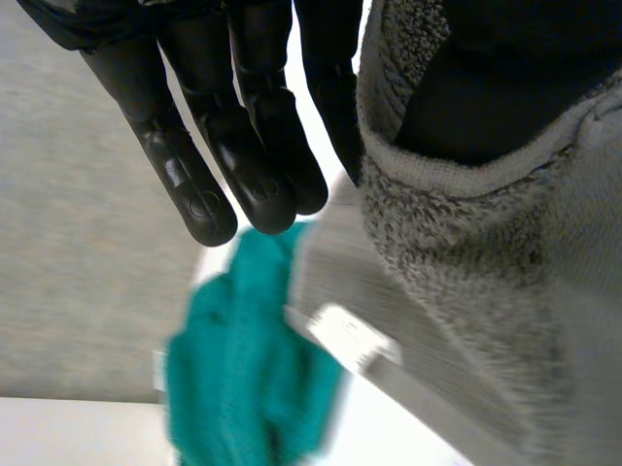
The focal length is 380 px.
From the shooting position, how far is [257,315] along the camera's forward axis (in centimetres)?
28.8

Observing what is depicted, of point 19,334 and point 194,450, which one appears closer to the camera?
point 194,450

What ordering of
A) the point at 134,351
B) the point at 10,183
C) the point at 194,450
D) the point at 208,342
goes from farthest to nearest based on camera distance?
the point at 134,351 → the point at 10,183 → the point at 208,342 → the point at 194,450

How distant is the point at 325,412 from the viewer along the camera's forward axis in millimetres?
248

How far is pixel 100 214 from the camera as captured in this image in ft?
1.949

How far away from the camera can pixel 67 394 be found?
60.9 centimetres

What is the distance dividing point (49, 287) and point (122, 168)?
0.214 metres

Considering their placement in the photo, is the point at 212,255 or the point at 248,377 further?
the point at 212,255

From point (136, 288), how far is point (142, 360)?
0.129 metres

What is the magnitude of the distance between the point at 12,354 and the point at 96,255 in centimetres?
18.6

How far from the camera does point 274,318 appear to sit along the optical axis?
0.278 metres

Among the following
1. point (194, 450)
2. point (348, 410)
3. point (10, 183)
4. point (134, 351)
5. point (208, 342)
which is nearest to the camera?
point (348, 410)

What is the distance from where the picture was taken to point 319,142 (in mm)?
377

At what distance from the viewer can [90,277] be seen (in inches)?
23.64

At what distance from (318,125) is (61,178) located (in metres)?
0.419

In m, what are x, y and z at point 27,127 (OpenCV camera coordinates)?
(-0.403, -0.154, 0.536)

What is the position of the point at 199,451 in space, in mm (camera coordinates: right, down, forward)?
(-92, 177, 309)

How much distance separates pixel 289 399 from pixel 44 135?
1.771 feet

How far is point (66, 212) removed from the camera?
57.3 centimetres

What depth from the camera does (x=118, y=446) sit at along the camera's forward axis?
52.7 cm

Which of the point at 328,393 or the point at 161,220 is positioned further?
the point at 161,220

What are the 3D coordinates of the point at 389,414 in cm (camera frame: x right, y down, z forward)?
(4.3, 9.9, 21.1)

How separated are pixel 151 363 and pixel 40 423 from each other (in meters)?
0.172
